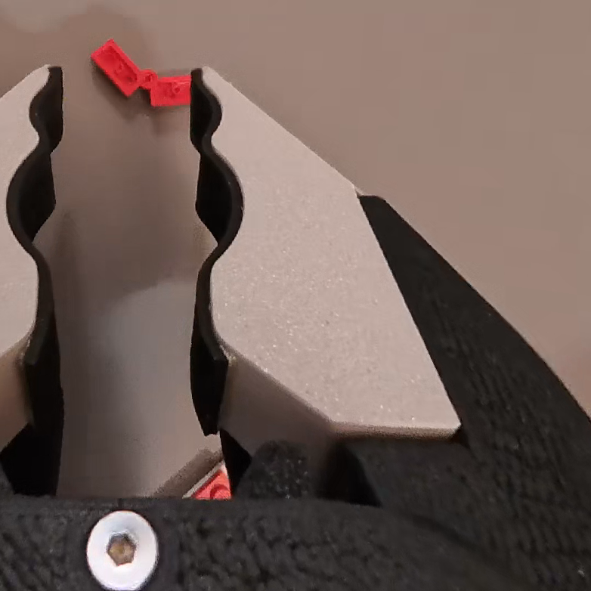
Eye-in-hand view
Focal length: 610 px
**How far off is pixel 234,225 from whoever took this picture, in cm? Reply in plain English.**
In this image, the depth of pixel 234,225 is roughly 9.2 cm.

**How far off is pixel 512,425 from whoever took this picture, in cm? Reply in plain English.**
In this image, the depth of pixel 512,425 is roughly 7.7 cm.

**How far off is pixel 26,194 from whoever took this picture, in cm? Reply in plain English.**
In this image, the depth of pixel 26,194 is roughly 9.1 cm.

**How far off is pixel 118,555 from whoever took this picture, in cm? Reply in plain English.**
In this image, the depth of pixel 118,555 is roughly 5.9 cm.

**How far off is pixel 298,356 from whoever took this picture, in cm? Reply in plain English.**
In this image, the depth of pixel 298,356 is roughly 7.7 cm.

